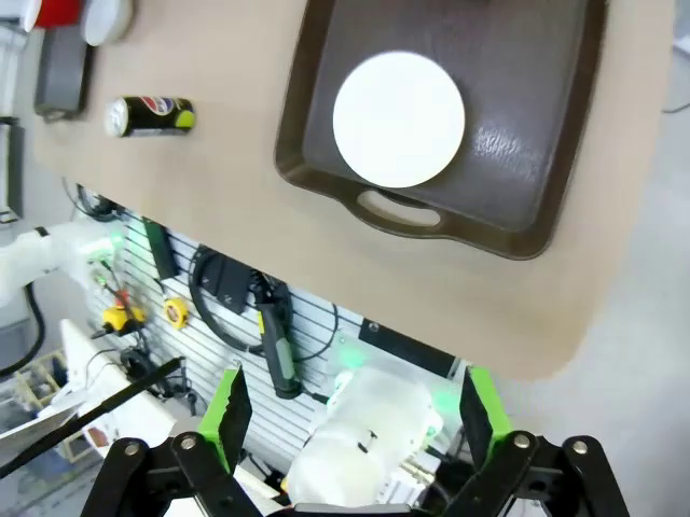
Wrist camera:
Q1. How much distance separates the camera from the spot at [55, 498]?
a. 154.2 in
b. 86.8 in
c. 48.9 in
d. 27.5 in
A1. b

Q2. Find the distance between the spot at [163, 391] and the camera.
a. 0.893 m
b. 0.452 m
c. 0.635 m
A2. a

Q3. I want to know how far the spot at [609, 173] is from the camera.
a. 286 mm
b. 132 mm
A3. a

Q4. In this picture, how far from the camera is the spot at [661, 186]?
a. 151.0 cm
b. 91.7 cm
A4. b

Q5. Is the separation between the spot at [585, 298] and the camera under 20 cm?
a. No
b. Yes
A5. a

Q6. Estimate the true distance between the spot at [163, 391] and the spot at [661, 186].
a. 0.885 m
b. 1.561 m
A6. b

